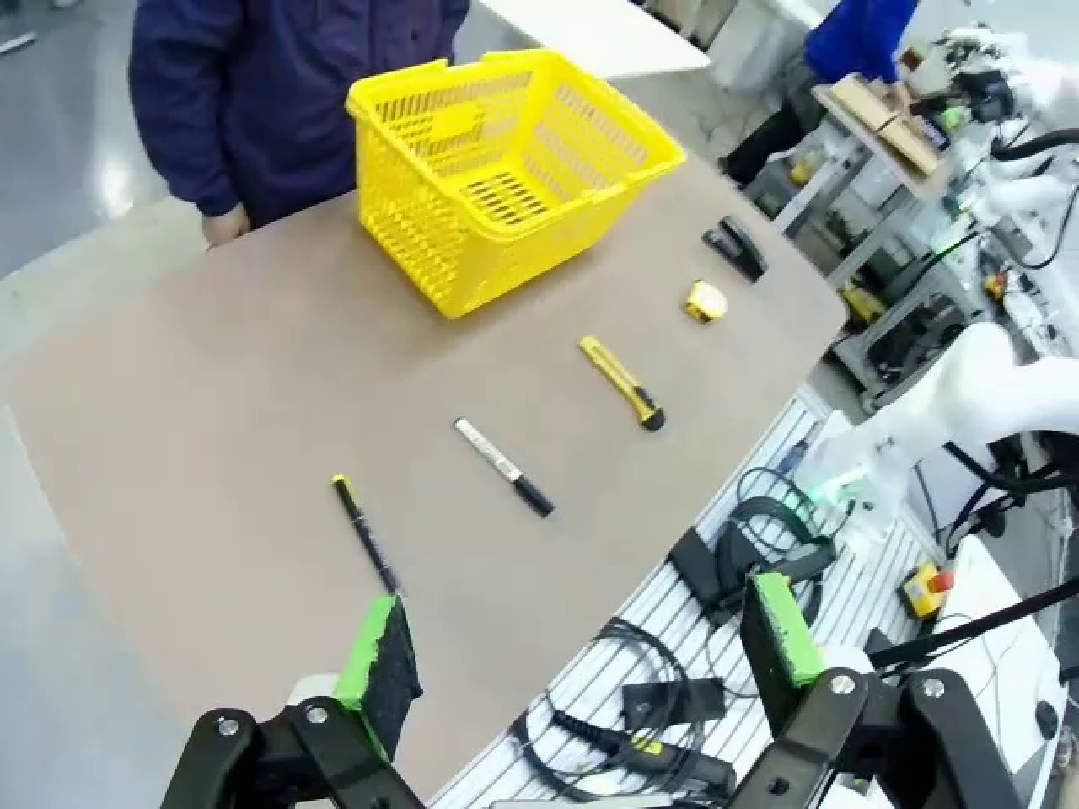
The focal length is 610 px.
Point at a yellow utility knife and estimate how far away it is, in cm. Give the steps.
Location: (649, 413)
Edges: (584, 337), (661, 427)
Apparent size = sqrt((661 - 584)^2 + (427 - 337)^2) = 118 px
Actual size ≈ 14.5 cm
Distance from the camera = focal length * actual size / apparent size = 610 * 14.5 / 118 = 75.0 cm
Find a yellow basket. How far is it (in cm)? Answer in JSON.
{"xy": [499, 164], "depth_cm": 85.3}
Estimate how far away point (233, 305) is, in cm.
60.5
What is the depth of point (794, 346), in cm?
92.8
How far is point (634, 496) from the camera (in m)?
0.675
